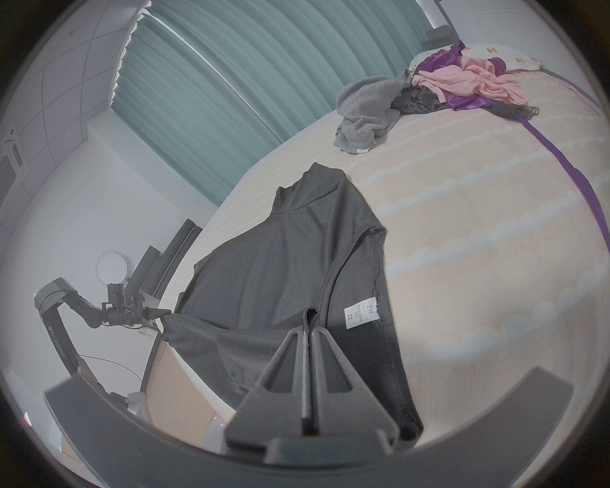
| nearer the camera, the spot at (168, 153) or the spot at (227, 112) | The spot at (227, 112). |
| depth at the spot at (202, 196) | 2.26 metres. |
| the spot at (177, 119) depth (from camera) | 1.36 metres. |
| the spot at (340, 178) z distance from camera | 0.26 metres. |
| more remote of the spot at (286, 277) and the spot at (193, 201) | The spot at (193, 201). |
| range the spot at (286, 277) to the spot at (340, 178) | 0.18 metres. |
